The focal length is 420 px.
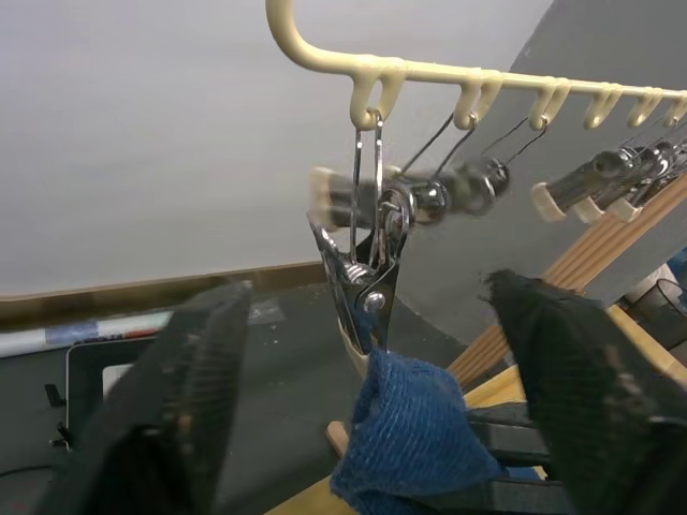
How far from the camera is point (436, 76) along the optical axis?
12.9cm

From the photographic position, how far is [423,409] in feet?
0.358

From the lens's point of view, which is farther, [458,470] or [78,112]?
[78,112]

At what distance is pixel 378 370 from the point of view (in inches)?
4.53

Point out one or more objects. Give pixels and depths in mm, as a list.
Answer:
- blue sock (405, 436): 104 mm

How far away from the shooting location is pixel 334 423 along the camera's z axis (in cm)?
96.6

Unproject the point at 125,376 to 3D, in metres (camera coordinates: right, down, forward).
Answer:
(-0.035, 0.019, 0.066)

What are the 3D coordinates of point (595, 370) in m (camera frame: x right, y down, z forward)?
(0.040, 0.018, 0.065)

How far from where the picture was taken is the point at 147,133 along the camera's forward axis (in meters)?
0.685

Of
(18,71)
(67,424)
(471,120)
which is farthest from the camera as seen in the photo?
(67,424)

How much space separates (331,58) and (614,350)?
0.091 m

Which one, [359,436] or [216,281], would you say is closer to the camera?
[359,436]

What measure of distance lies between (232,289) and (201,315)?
0.059 ft

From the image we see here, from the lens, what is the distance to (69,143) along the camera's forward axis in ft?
2.090

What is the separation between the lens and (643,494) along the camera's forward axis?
5.9 cm

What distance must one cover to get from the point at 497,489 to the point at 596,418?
6.0 cm

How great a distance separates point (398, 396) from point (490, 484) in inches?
1.38

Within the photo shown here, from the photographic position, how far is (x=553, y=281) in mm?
581
